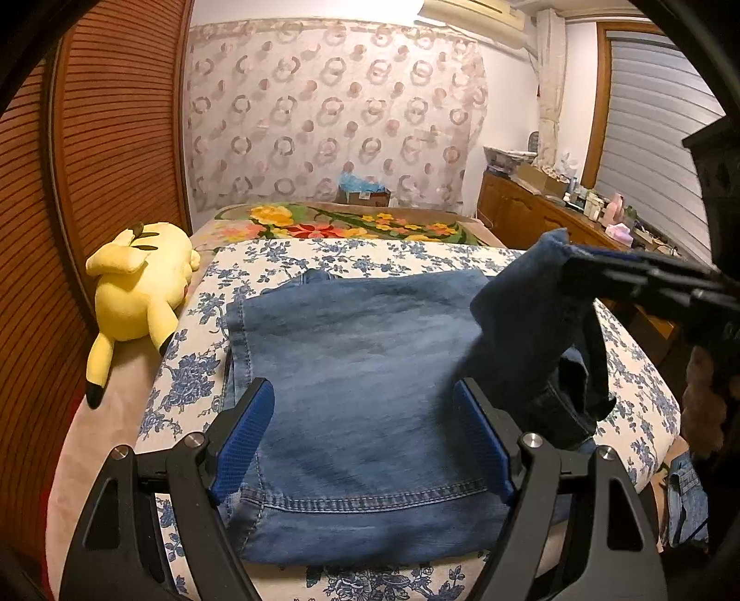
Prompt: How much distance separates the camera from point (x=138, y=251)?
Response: 43.2 centimeters

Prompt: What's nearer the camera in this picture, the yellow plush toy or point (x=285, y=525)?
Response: Point (x=285, y=525)

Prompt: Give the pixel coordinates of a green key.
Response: I can't tell, because I don't see any green key.

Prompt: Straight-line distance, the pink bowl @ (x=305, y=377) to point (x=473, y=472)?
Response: I don't see a pink bowl.

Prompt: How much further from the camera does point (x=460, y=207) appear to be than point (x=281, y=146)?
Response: 42.9 centimeters

